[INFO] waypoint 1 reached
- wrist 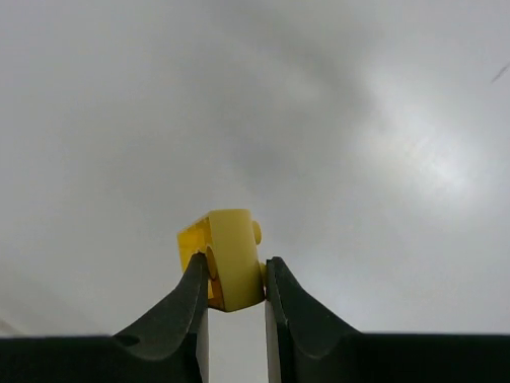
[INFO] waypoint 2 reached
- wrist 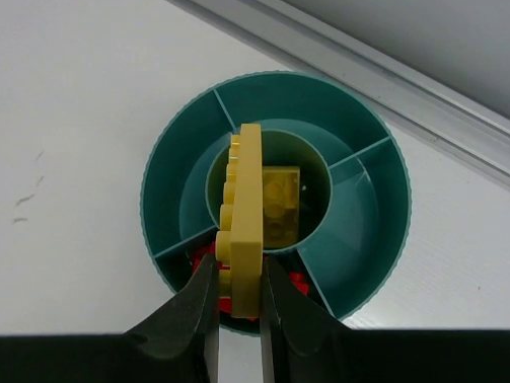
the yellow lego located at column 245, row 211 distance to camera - 13.1 cm
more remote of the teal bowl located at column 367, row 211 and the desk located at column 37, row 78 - the desk
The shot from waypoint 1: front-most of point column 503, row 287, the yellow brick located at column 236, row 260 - the yellow brick located at column 236, row 260
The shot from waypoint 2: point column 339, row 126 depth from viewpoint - 26.5 cm
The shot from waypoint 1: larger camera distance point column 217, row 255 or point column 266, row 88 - point column 266, row 88
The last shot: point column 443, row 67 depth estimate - 33.0 cm
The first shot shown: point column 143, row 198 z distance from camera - 35.8 cm
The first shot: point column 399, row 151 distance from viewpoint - 30.7 cm
